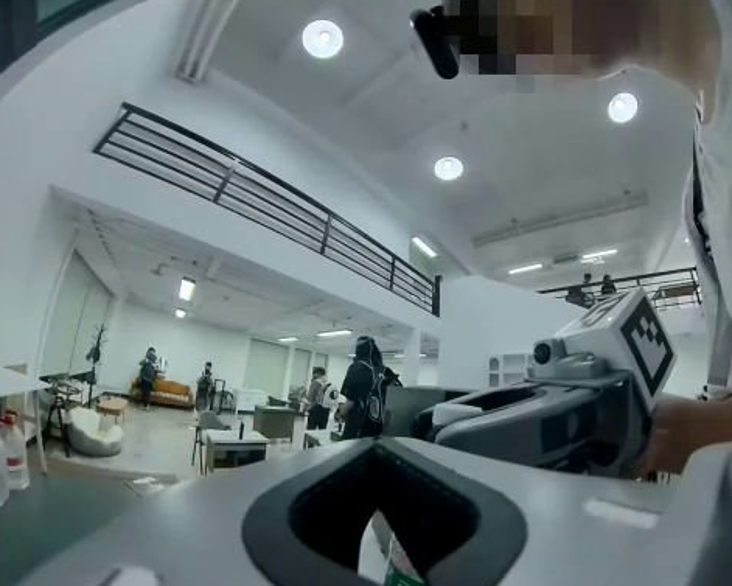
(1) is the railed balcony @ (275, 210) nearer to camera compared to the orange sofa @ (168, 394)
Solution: Yes
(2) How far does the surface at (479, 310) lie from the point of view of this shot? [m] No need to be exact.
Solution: 4.5
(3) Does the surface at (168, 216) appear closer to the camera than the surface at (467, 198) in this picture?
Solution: Yes
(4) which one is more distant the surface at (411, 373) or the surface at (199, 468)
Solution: surface at (411, 373)
